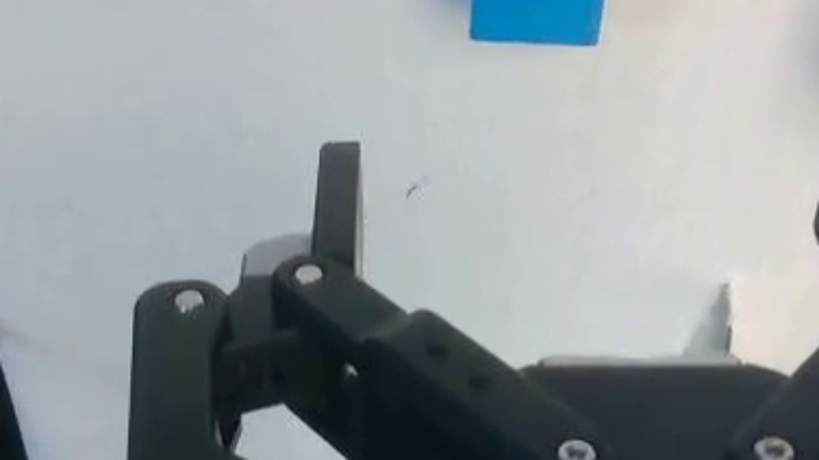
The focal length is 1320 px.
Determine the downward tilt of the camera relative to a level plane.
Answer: 53 deg
